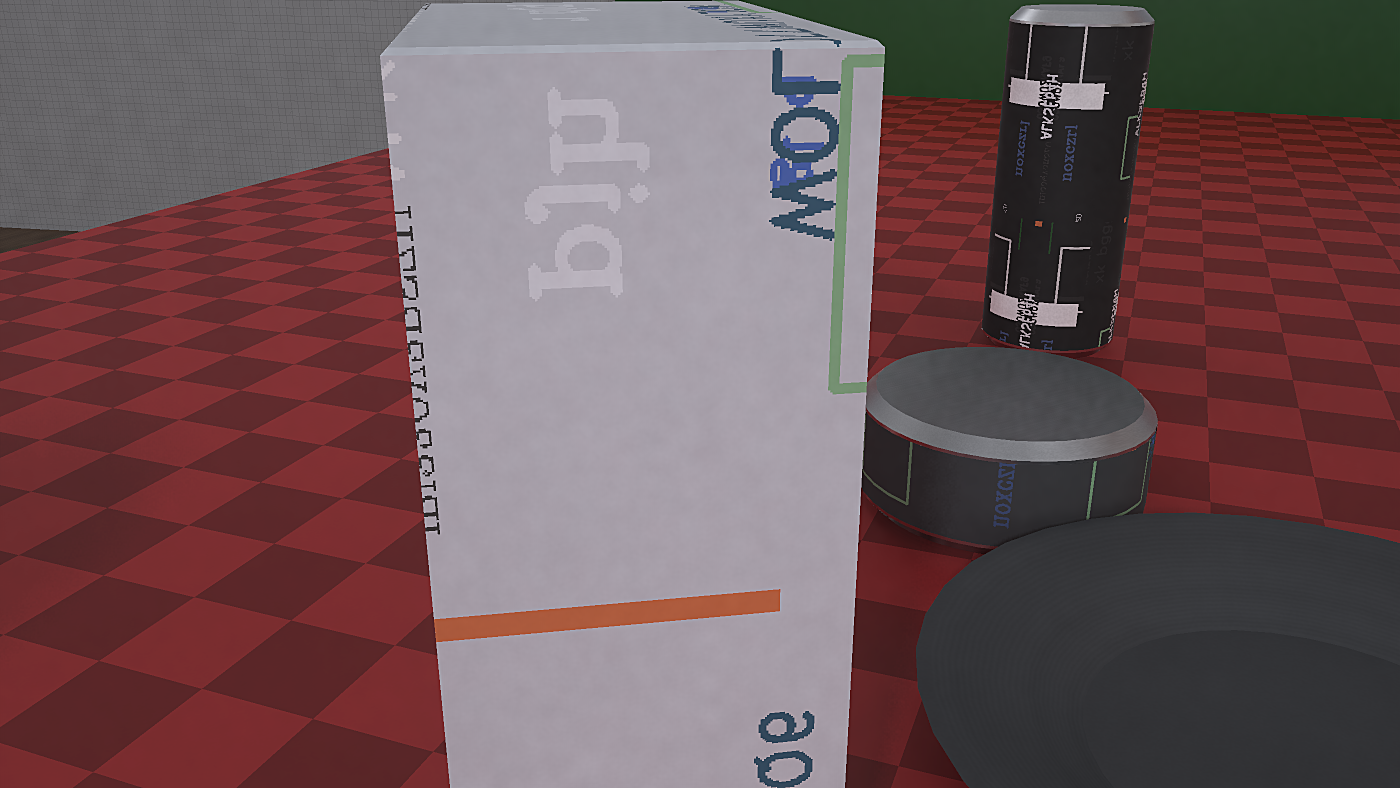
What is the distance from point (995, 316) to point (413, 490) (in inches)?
9.79

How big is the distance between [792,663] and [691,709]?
0.016 m

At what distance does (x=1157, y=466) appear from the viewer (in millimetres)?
384

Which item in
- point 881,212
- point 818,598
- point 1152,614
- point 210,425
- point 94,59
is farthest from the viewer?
point 94,59

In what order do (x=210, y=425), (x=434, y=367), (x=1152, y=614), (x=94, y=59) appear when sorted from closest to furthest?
(x=434, y=367), (x=1152, y=614), (x=210, y=425), (x=94, y=59)

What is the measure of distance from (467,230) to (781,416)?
0.048 meters

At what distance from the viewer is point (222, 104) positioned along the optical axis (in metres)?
3.010

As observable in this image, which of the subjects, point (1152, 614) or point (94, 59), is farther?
point (94, 59)

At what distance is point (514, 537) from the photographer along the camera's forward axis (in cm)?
15.8

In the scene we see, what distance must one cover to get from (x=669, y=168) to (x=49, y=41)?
11.345 ft

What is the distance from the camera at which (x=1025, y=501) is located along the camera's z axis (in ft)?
1.041

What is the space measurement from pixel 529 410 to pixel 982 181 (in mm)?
715

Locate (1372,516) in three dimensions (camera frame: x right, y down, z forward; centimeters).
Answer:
(19.9, 3.6, 35.1)

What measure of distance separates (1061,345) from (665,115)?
36.3cm

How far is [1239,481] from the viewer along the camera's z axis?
0.373 m

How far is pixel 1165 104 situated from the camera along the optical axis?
1.147m

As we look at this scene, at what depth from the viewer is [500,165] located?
0.140m

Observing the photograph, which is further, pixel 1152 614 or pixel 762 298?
pixel 1152 614

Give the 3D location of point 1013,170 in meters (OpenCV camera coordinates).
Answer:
(0.122, -0.087, 0.461)

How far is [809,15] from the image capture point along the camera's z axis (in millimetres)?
1241

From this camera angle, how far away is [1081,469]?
31.5 centimetres

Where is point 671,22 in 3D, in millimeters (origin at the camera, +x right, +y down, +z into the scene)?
(-4, -53, 170)

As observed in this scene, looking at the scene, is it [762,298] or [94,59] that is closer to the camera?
[762,298]
